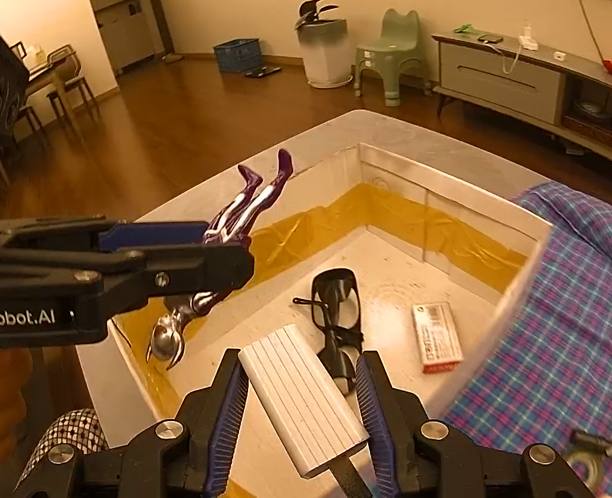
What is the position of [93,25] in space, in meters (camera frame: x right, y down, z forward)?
(-2.402, -2.583, 3.138)

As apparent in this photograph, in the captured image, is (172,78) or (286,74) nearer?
(286,74)

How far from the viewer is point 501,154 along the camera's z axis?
142.7 cm

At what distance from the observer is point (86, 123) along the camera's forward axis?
9.934ft

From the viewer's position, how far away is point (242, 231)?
0.169 metres

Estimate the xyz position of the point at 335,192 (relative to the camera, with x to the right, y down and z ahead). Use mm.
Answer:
(32, -62, 397)

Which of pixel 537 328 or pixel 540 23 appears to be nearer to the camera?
pixel 537 328

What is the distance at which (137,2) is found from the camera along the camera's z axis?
423.0 cm

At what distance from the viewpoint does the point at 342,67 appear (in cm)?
221.6

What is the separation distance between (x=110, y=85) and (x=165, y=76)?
69.7 centimetres

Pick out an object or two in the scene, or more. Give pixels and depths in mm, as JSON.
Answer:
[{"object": "tape roll", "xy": [584, 467], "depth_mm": 199}, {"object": "white power adapter", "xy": [301, 404], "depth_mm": 94}]

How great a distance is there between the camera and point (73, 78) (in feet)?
10.235

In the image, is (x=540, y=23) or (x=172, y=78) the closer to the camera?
(x=540, y=23)

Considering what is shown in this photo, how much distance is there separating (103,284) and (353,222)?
36.8 centimetres

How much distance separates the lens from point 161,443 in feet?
0.229

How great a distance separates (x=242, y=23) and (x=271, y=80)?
3.278 feet

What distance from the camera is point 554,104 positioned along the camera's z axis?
45.91 inches

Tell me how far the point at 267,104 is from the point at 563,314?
2.238 meters
